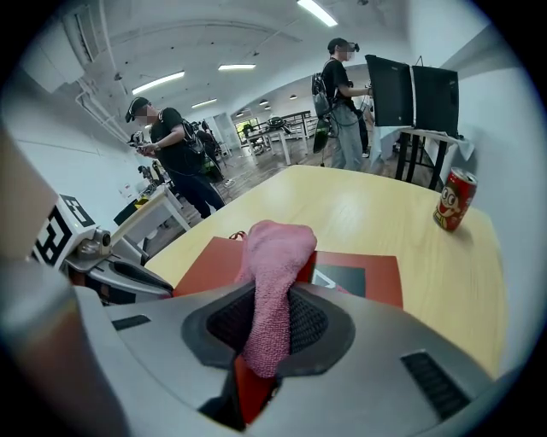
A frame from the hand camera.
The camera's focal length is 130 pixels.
For point 332,234 and point 174,256, which is farther from the camera?
Point 174,256.
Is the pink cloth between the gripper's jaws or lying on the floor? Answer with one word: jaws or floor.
Jaws
Camera-to-point 317,279 range?
~10.9 cm.
How do point 238,255 and the spot at 369,278 compare, which is closer to the camera?
The spot at 369,278.
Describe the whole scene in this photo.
A gripper holds a pink cloth above a light wooden table, with a flat red item beneath it and a drink container to the right. Behind the table, people in dark tops and caps stand in a bright room with white walls and ceiling lights. Large black panels stand on a table at the right.
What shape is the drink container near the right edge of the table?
It is a cylinder.
